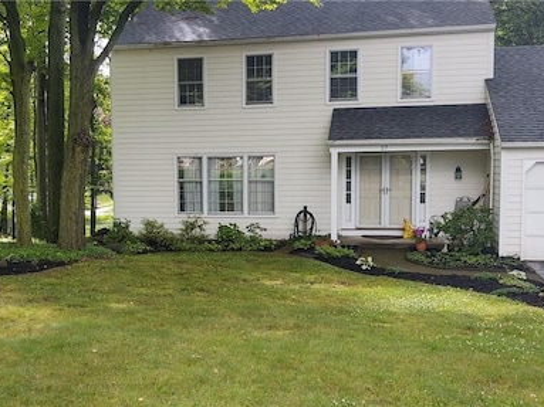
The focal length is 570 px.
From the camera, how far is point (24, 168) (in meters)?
11.0

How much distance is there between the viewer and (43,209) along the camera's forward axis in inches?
594

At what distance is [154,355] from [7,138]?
1958 cm

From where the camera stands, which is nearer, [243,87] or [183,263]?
[183,263]

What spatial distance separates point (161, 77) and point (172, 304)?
8296 millimetres

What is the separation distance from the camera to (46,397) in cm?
395

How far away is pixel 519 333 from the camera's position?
596 cm

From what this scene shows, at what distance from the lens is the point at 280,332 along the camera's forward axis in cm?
580

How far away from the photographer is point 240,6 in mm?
14789

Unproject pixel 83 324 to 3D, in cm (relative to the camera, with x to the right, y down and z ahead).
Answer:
(-202, 129, 593)

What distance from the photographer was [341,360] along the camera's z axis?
4.91m

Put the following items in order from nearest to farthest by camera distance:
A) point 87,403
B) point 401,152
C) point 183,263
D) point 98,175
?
point 87,403 → point 183,263 → point 401,152 → point 98,175

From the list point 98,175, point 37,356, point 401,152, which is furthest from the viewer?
point 98,175

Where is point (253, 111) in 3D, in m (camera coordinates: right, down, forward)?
(-0.45, -2.24, 13.70)

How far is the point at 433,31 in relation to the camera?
42.4 ft

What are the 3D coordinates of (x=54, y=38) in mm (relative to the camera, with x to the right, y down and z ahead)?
(-4703, -3567, 11986)

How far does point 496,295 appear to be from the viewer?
8178mm

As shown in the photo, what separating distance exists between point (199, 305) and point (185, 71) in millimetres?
8375

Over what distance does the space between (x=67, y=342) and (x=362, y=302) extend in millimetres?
3819

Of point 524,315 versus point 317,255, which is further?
point 317,255

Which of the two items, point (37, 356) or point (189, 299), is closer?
point (37, 356)

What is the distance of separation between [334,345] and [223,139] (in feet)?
29.9

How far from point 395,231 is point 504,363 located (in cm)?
856
